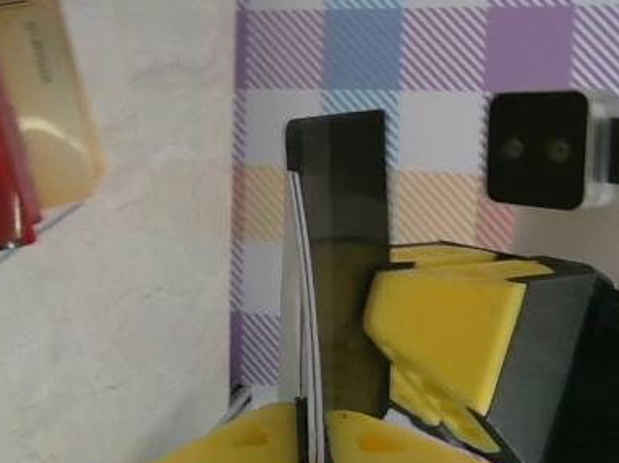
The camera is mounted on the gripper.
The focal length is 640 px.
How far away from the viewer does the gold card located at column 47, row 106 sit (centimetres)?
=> approximately 25.9 cm
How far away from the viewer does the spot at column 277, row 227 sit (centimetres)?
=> approximately 74.4 cm
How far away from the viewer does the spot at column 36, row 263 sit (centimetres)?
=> approximately 36.9 cm
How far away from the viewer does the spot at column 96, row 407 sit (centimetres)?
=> approximately 44.3 cm
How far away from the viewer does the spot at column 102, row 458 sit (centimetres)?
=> approximately 45.6 cm
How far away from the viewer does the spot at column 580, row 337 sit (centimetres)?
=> approximately 18.5 cm
